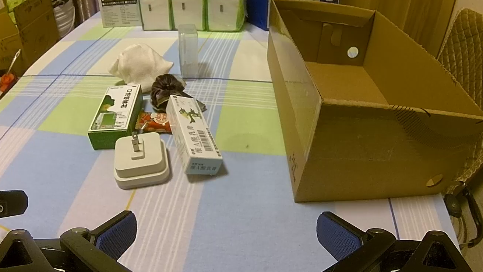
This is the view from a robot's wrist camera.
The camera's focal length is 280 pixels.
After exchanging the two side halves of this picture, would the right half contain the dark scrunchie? Yes
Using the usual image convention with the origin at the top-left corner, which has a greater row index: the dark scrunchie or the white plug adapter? The white plug adapter
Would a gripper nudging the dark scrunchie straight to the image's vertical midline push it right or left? Right
